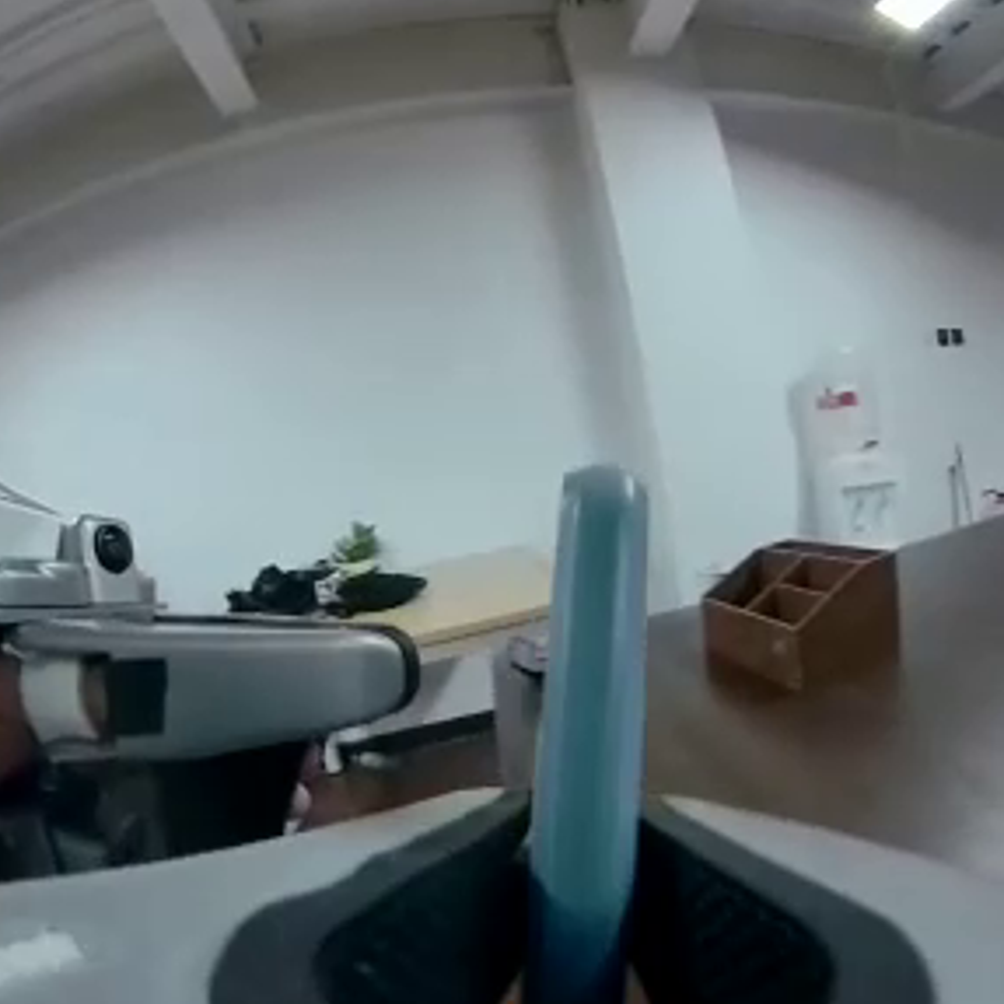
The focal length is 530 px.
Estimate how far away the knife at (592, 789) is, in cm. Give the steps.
Physical size ≈ 1.9 cm
Edge pixels: (535, 784), (643, 794)
Size in pixels = √((643 - 535)² + (794 - 784)²) = 108 px
Distance = focal length · physical size / size in pixels = 530 · 1.9 / 108 = 9.3 cm
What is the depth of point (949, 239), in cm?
224.5
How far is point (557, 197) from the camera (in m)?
1.93
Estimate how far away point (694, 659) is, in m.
0.68
